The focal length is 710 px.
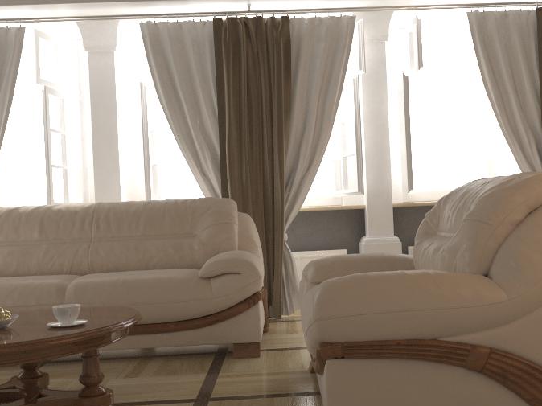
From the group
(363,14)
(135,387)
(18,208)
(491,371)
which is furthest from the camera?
(363,14)

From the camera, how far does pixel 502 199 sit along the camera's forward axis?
249cm

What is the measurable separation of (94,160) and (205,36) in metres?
1.30

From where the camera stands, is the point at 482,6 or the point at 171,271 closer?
the point at 171,271

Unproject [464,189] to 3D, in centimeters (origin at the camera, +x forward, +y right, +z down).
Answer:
(308, 85, -6)

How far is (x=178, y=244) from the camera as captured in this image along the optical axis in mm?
4402

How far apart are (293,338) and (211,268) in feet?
2.73

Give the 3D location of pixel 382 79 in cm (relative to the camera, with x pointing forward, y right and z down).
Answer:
(560, 88, -97)

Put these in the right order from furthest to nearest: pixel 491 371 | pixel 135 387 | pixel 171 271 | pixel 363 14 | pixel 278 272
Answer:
1. pixel 363 14
2. pixel 278 272
3. pixel 171 271
4. pixel 135 387
5. pixel 491 371

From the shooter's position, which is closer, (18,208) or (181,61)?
(18,208)

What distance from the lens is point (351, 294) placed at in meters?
2.35

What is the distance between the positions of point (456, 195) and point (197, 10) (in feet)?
9.78

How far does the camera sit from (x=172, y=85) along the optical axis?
5.31 m

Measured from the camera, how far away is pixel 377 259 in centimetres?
333

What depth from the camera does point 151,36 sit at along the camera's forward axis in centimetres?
526

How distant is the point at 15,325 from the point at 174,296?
43.1 inches

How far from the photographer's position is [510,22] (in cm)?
524

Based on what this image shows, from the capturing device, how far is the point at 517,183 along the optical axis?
2.53 meters

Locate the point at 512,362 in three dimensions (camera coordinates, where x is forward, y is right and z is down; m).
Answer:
(2.30, 0.80, 0.53)

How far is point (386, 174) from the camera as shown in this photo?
220 inches

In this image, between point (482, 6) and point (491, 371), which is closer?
point (491, 371)

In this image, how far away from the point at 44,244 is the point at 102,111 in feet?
4.95

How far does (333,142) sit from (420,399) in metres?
3.88
